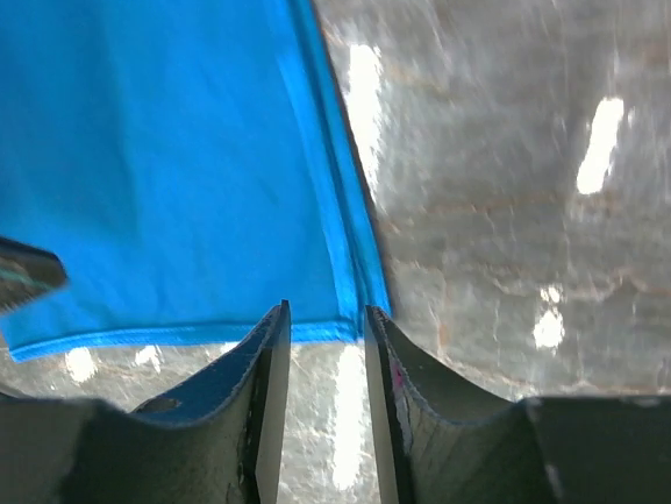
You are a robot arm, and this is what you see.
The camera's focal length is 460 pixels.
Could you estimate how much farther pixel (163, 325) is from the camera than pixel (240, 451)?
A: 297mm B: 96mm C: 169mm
C
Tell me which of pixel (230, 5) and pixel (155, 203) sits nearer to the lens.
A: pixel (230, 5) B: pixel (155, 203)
A
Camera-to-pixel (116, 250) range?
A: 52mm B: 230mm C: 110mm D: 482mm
B
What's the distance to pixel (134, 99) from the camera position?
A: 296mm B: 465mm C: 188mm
C
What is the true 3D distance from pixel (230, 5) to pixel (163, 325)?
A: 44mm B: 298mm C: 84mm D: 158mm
D
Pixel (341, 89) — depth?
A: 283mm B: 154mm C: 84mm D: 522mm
B
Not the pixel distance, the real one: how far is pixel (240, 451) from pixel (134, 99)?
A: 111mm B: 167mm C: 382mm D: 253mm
B
